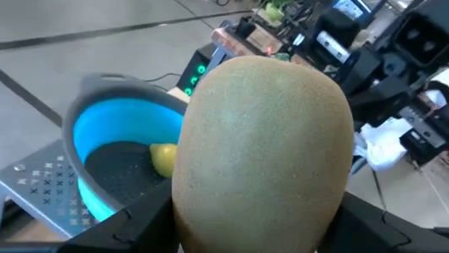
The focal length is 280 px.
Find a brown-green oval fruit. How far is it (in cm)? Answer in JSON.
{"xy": [264, 156], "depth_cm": 6.3}
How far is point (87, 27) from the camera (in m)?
2.509
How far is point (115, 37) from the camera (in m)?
2.648
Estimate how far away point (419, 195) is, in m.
4.022
